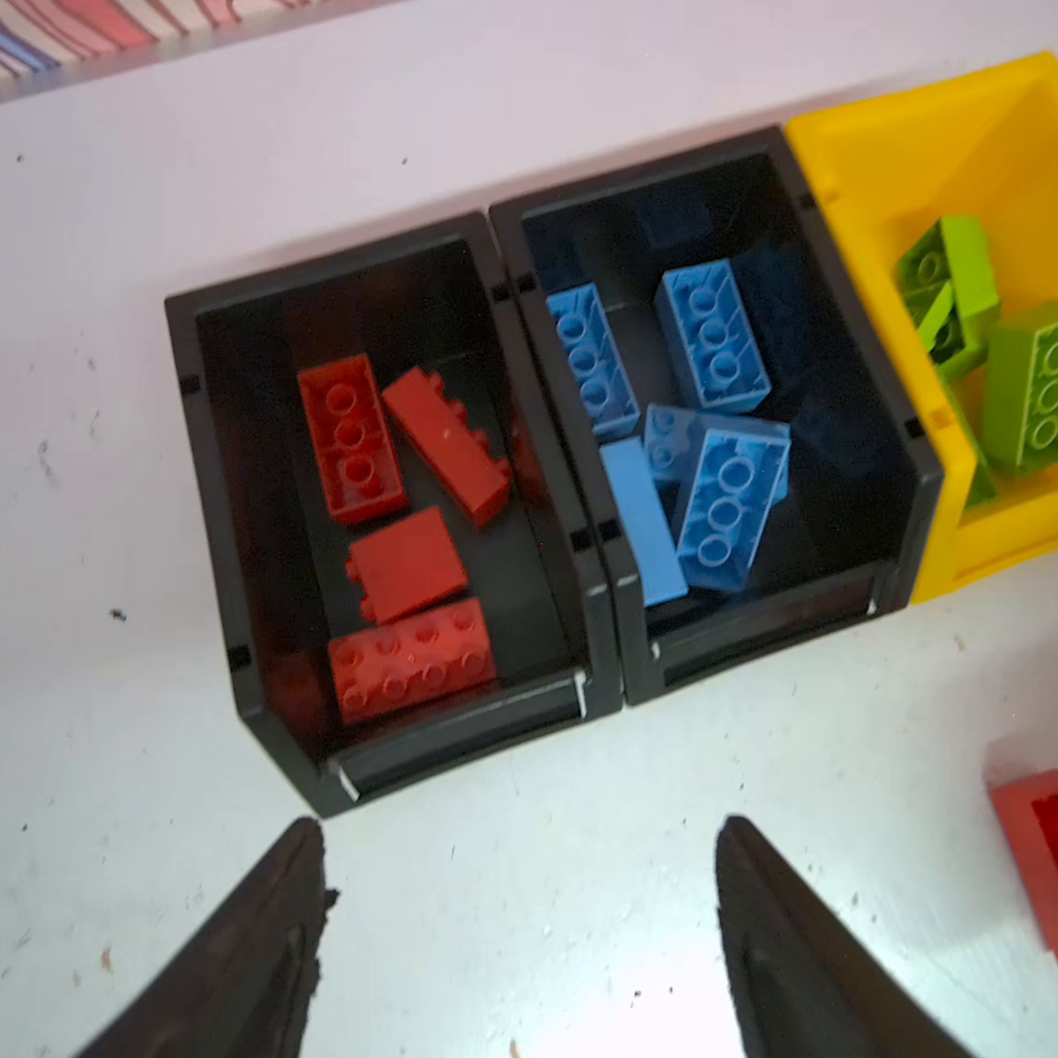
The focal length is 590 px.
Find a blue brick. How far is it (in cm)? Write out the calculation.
Pixel: (711, 350)
Edge pixels: (669, 355), (749, 327)
Size in pixels = sqrt((749 - 669)^2 + (355 - 327)^2) = 85 px
True size ≈ 3.8 cm
Depth = focal length * true size / size in pixels = 590 * 3.8 / 85 = 26.4 cm
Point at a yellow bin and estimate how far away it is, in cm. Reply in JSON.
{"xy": [987, 145], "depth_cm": 26.4}
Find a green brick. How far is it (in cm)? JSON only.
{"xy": [1040, 343], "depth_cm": 24.4}
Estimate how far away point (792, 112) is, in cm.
33.1
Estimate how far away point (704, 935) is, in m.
0.238
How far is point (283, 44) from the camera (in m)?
0.339
